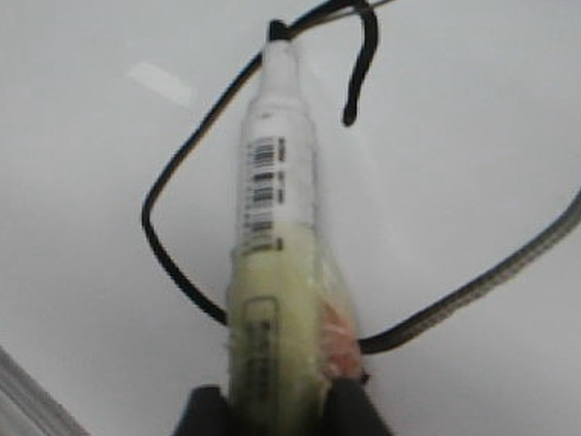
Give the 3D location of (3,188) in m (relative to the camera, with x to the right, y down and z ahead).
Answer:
(-0.075, -0.008, 0.195)

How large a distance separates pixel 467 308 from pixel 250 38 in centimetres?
7.5

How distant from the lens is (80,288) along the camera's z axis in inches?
7.46

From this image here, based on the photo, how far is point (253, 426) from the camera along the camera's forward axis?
103 millimetres

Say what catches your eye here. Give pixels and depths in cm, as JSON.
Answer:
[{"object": "marker", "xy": [275, 243], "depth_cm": 12.0}]

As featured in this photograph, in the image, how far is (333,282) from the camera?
0.527 ft

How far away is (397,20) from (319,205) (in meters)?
0.041

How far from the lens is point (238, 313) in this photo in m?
0.115

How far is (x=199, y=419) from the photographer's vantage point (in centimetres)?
10.1

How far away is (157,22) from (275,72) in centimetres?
3.6

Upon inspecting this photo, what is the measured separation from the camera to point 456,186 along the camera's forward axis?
0.499 feet

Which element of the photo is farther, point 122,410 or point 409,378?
point 122,410

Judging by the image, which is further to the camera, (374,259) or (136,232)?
(136,232)

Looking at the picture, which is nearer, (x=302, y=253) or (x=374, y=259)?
(x=302, y=253)

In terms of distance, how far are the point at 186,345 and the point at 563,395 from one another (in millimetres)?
85

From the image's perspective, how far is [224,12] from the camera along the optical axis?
0.168 m

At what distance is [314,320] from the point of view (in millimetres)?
116

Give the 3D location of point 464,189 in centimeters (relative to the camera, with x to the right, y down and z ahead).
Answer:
(3.5, -0.6, 15.2)
